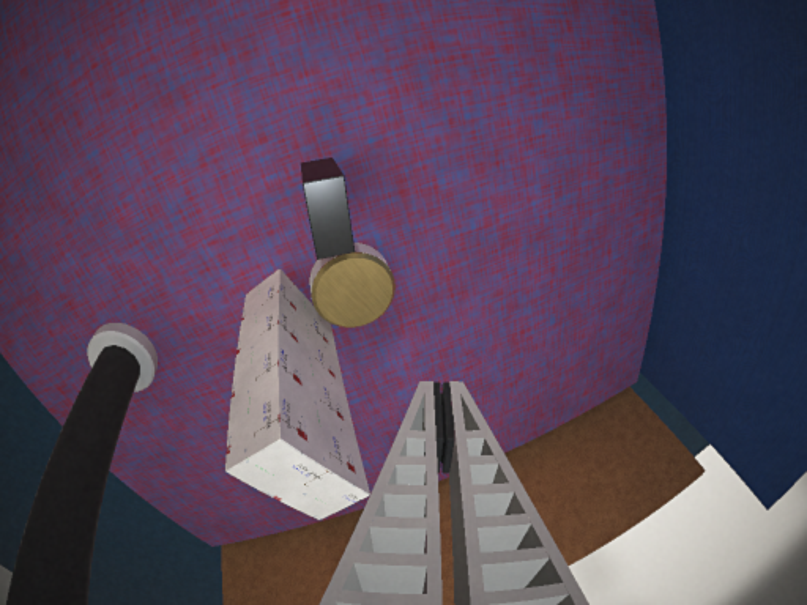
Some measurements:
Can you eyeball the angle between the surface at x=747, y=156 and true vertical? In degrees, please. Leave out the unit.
0

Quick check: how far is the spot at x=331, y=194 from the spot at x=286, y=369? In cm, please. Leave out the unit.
12.7

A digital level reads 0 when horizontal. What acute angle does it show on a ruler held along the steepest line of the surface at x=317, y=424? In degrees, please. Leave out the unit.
90

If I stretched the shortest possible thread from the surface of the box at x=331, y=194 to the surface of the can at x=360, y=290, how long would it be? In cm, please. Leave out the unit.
2.6

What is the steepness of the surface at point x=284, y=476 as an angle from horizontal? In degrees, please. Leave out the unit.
0

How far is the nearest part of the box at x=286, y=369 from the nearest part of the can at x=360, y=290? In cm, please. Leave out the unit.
0.7

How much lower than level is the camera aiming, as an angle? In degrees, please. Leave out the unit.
56

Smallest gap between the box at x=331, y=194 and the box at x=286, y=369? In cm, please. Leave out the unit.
5.7

